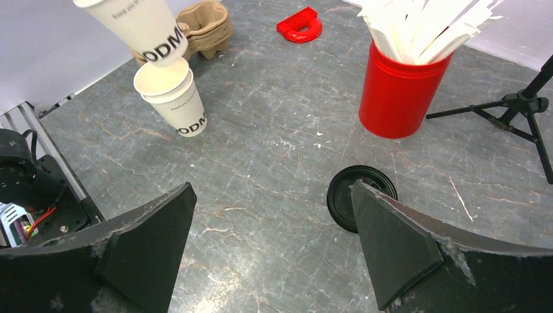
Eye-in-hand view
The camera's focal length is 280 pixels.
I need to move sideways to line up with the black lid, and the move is 138 millimeters right.
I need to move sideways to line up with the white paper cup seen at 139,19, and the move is 153 millimeters left.
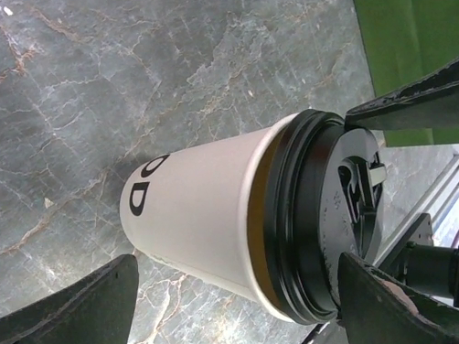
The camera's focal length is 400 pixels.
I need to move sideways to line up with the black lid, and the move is 31 millimeters right.
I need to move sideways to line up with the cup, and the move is 4 millimeters right.
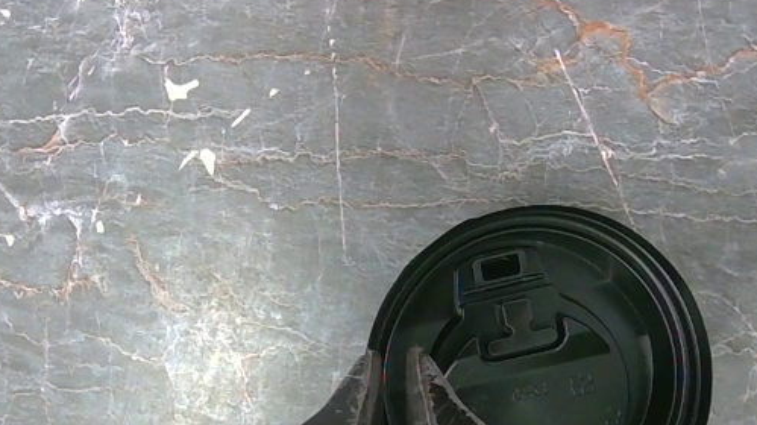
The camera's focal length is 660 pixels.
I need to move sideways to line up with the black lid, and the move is 39 millimeters right.
